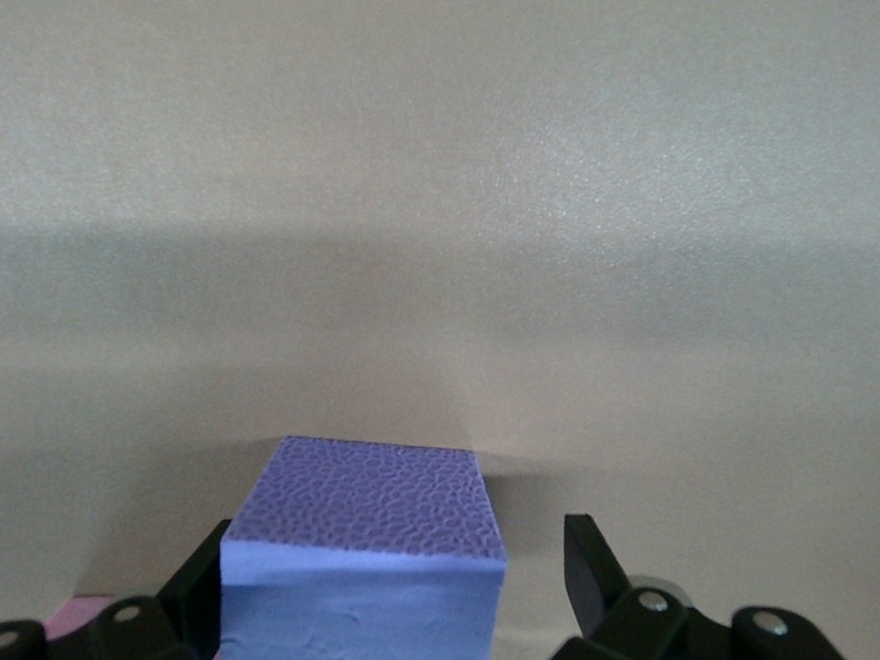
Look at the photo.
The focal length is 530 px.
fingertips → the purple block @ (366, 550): 53mm
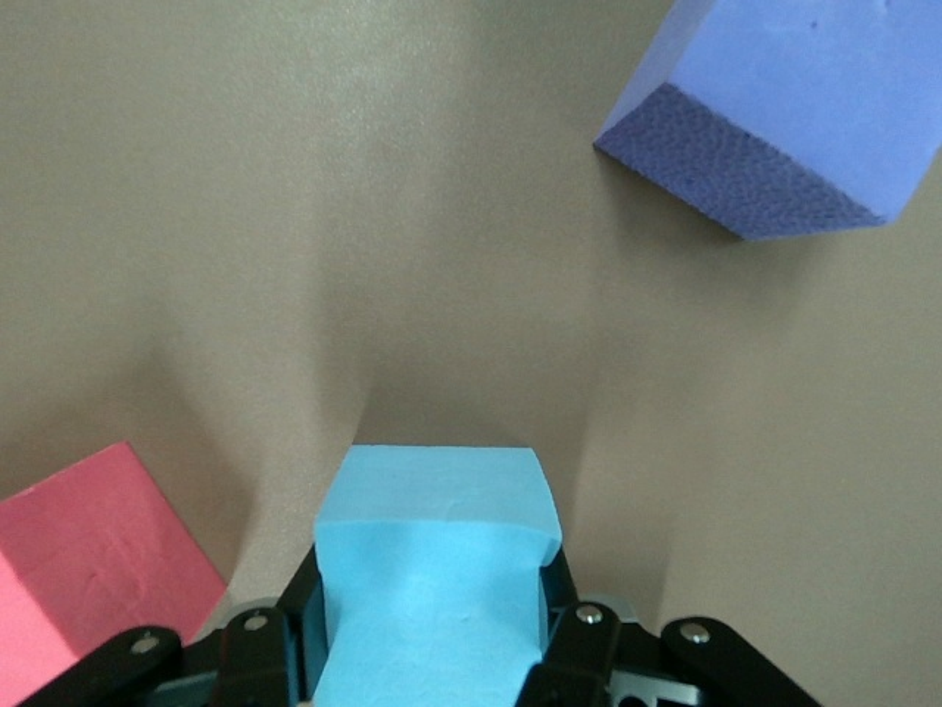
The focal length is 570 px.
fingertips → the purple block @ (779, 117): 141mm
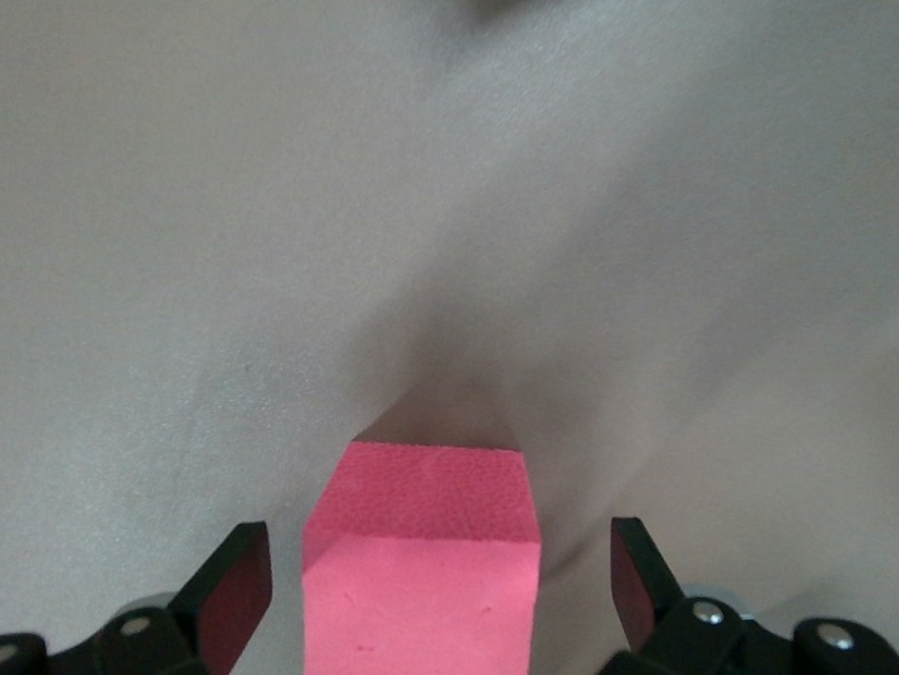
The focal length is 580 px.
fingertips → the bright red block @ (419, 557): 25mm
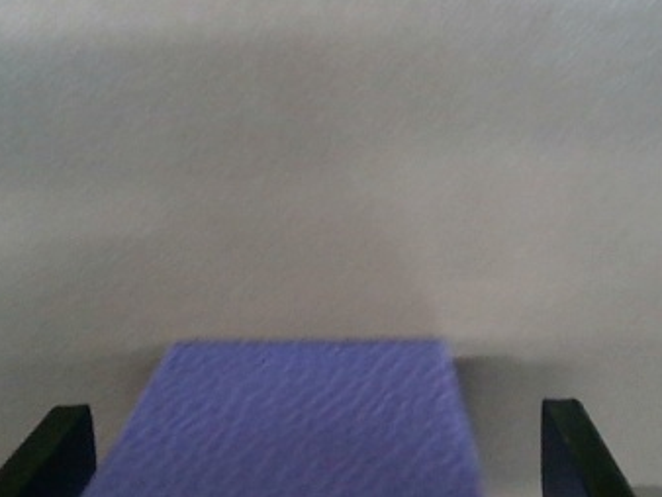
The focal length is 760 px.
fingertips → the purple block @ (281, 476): 41mm
